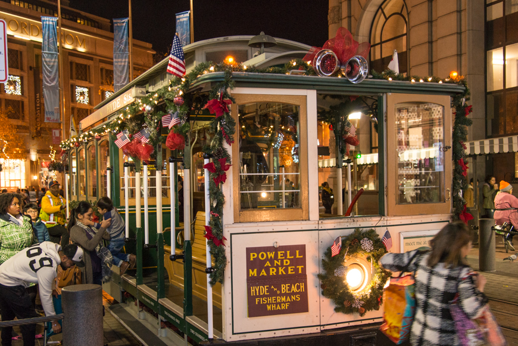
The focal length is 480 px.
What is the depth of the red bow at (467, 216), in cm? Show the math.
Edge pixels: (463, 207), (473, 218)
True size ~ 16.2 cm
Size in the image = sqrt((473 - 463)**2 + (218 - 207)**2) = 15 px
Distance from the camera = focal length * true size / size in the image = 480 * 16.2 / 15 = 518.4 cm
